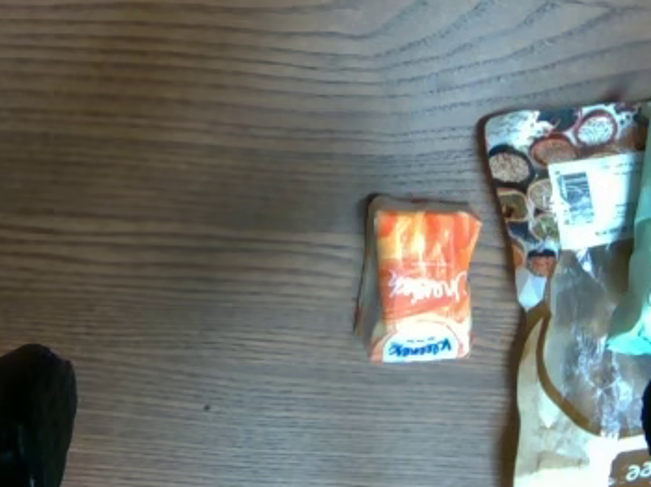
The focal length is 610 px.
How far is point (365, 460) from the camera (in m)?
0.320
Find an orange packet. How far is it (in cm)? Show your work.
Position in the image: (423, 233)
Endpoints: (410, 361), (424, 203)
Span in pixels = sqrt((424 - 410)**2 + (361 - 203)**2) = 159 px
Actual span ~ 7.4 cm
Distance = focal length * actual span / span in pixels = 610 * 7.4 / 159 = 28.4 cm
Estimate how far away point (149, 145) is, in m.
0.290
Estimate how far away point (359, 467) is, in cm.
32.0
